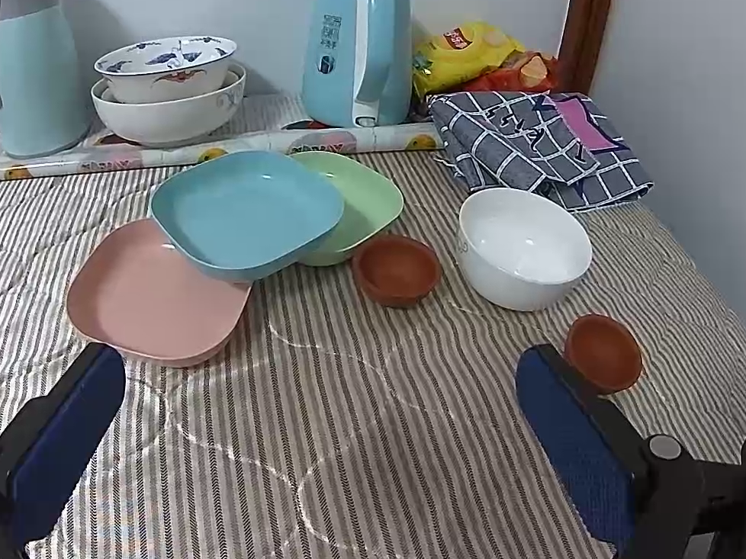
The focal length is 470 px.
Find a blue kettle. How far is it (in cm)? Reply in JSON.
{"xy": [357, 63], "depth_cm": 53.4}
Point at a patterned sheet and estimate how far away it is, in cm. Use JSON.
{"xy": [344, 494], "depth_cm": 24.9}
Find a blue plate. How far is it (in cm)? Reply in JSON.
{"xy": [242, 215], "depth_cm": 40.0}
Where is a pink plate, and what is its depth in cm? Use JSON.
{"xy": [140, 297], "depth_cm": 35.8}
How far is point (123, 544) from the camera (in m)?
0.21
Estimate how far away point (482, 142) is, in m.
0.49
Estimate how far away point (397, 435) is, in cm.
28.2
